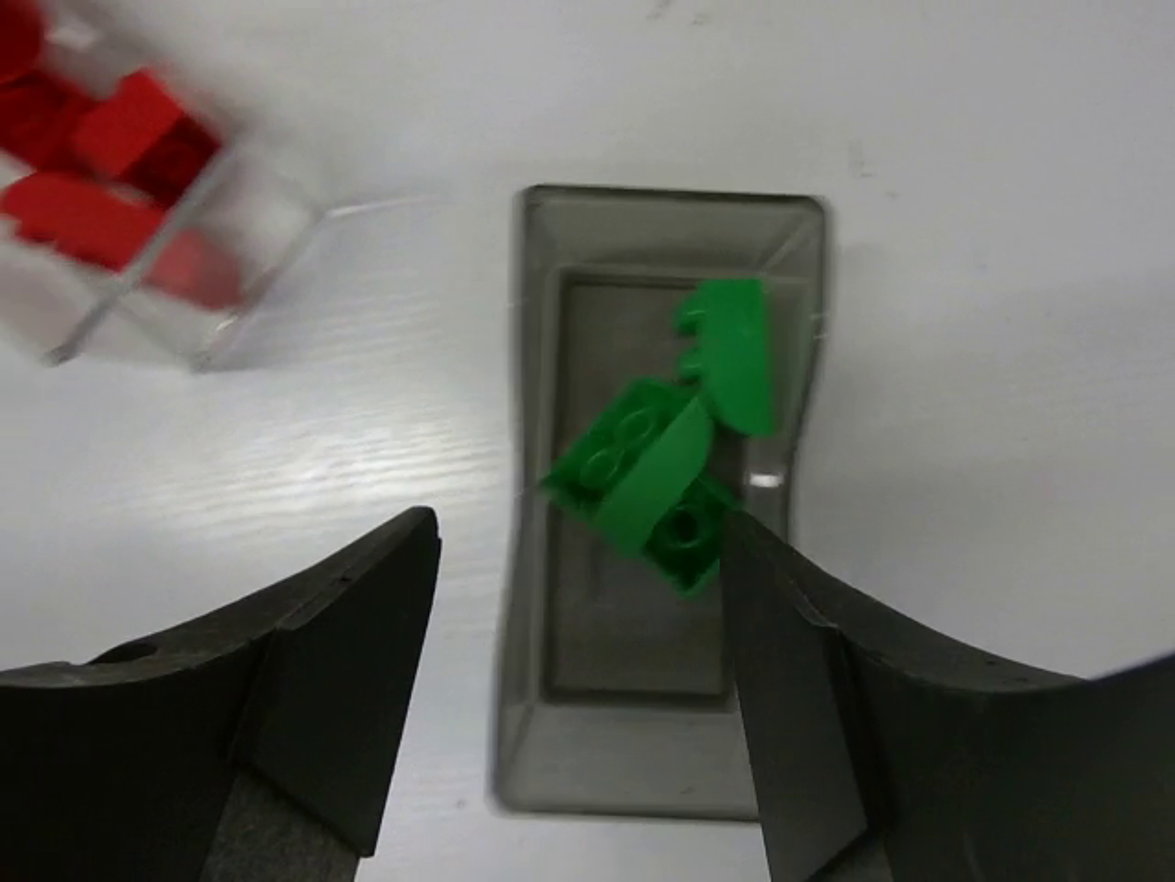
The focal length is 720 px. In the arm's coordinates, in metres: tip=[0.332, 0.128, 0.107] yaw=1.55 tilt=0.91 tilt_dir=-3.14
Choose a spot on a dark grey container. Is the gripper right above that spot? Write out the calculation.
Dark grey container: pixel (634, 644)
Going straight down, the gripper lands at: (590, 512)
Gap right in the picture ≈ 0.012 m
Gap up in the picture ≈ -0.048 m
Picture right, in the arm's axes = (cos(yaw), sin(yaw)) = (cos(1.55), sin(1.55)) = (0.021, 1.000)
Picture up, in the arm's axes = (-sin(yaw), cos(yaw)) = (-1.000, 0.021)
Move = gap right × picture right + gap up × picture up = 0.012 × (0.021, 1.000) + (-0.048) × (-1.000, 0.021) = (0.048, 0.011) m
Target = tip + move = (0.332, 0.128) + (0.048, 0.011) = (0.380, 0.139) m
Distance to move = √(0.048² + 0.011²) = 0.049 m
Lined up (within 0.02 m)? 0.049 ≥ 0.02, so no
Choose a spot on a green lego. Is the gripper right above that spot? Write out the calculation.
Green lego: pixel (652, 469)
Going straight down, the gripper lands at: (590, 512)
Gap right in the picture ≈ 0.017 m
Gap up in the picture ≈ 0.012 m
Picture right, in the arm's axes = (cos(yaw), sin(yaw)) = (cos(1.55), sin(1.55)) = (0.021, 1.000)
Picture up, in the arm's axes = (-sin(yaw), cos(yaw)) = (-1.000, 0.021)
Move = gap right × picture right + gap up × picture up = 0.017 × (0.021, 1.000) + 0.012 × (-1.000, 0.021) = (-0.012, 0.017) m
Target = tip + move = (0.332, 0.128) + (-0.012, 0.017) = (0.320, 0.145) m
Distance to move = √((-0.012)² + 0.017²) = 0.021 m
Lined up (within 0.02 m)? 0.021 ≥ 0.02, so no
